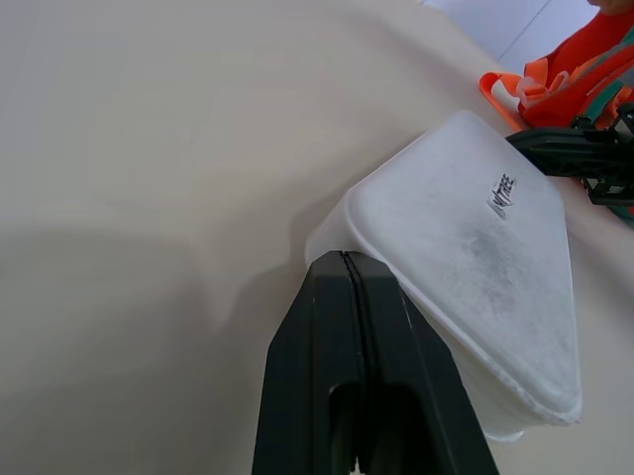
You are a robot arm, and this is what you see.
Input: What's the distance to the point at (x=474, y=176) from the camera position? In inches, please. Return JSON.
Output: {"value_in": 6.3}
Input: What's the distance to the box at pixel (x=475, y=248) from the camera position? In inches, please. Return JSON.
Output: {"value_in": 4.7}
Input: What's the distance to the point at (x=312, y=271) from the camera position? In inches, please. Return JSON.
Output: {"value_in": 3.1}
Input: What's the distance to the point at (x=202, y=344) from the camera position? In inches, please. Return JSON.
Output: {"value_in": 3.5}
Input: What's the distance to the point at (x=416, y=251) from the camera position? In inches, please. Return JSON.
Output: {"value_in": 4.0}
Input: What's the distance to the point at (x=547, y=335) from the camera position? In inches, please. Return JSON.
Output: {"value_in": 4.2}
